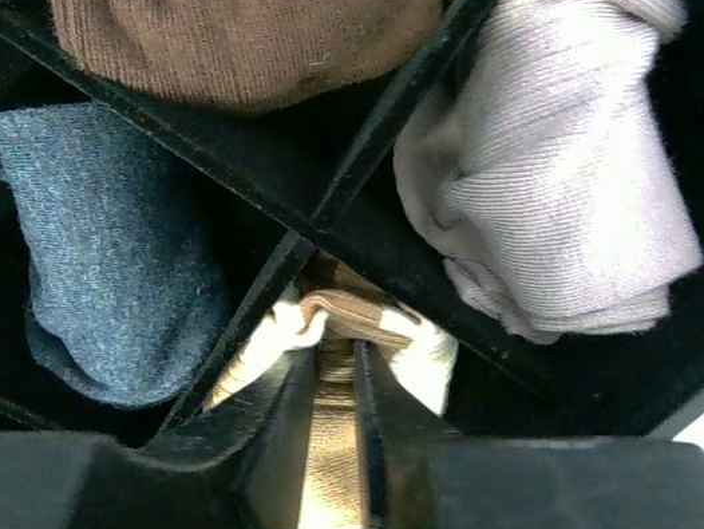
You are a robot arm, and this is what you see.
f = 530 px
- Find the brown-and-cream sock. Give the pixel, then the depth in millimetres. If it isn't there, say "none".
- 341,315, 126 mm
